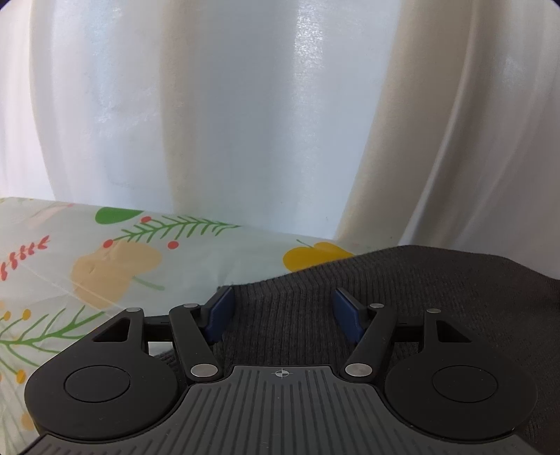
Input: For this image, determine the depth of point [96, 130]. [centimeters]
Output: Point [96, 130] sits about 20.2 centimeters away.
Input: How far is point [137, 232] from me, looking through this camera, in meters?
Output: It's 0.208 meters away.
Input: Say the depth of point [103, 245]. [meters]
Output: I'd say 0.189 meters.
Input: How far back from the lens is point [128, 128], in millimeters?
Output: Approximately 201 millimeters.
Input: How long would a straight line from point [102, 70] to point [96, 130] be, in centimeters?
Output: 6.3 centimeters
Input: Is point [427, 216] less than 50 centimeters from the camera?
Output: Yep
